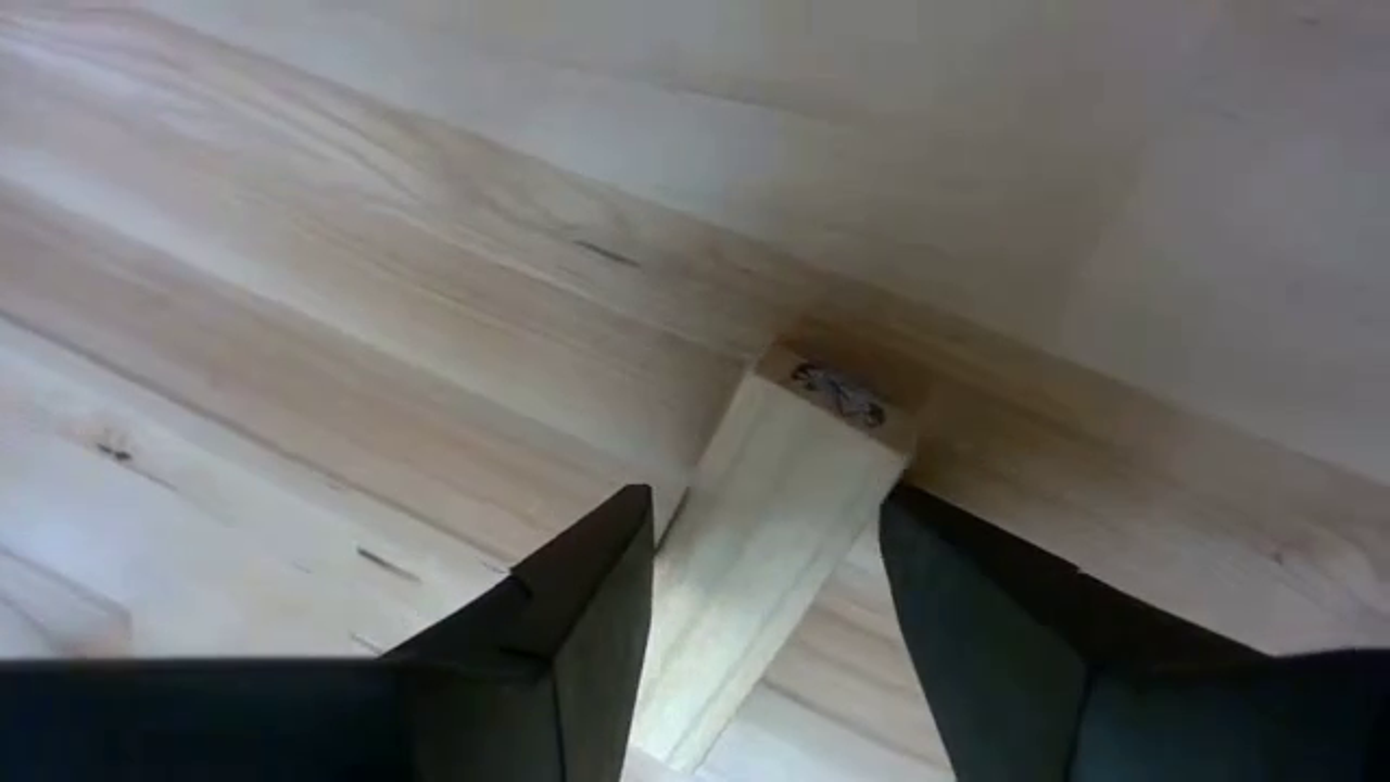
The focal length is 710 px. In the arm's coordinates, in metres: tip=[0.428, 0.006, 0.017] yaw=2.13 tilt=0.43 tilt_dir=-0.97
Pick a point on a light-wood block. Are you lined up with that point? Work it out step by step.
Light-wood block: at (774, 552)
Where the gripper would land: (766, 520)
Error right in the picture ≈ 0.004 m
Error up in the picture ≈ 0.000 m
Picture right, in the arm's axes = (cos(yaw), sin(yaw)) = (cos(2.13), sin(2.13)) = (-0.531, 0.848)
Picture up, in the arm's axes = (-sin(yaw), cos(yaw)) = (-0.848, -0.531)
Move = error right × picture right + error up × picture up = 0.004 × (-0.531, 0.848) + 0.000 × (-0.848, -0.531) = (-0.002, 0.003) m
New position = tip + move = (0.428, 0.006) + (-0.002, 0.003) = (0.426, 0.009) m
Distance to move = √((-0.002)² + 0.003²) = 0.004 m
Lined up (within 0.02 m)? 0.004 < 0.02, so yes
